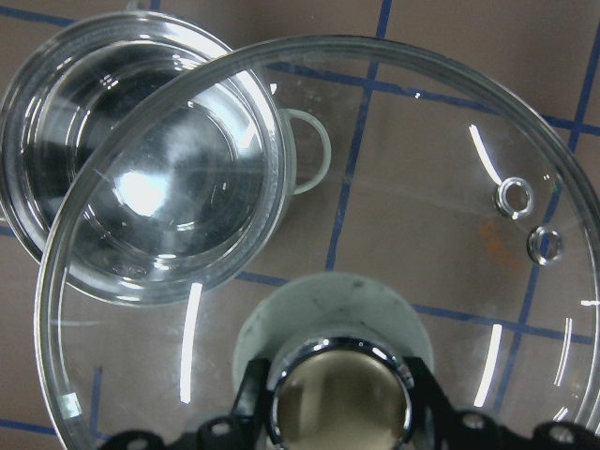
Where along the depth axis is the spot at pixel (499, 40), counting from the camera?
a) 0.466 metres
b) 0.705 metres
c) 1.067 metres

a

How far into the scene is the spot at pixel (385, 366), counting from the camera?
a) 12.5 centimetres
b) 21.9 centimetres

a

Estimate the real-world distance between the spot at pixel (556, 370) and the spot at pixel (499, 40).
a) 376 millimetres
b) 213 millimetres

a

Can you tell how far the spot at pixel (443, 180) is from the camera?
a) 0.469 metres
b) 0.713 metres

a

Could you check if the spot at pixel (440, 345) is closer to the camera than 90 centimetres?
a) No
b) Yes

b

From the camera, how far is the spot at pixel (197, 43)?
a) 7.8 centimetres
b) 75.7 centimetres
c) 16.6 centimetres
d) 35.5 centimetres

d

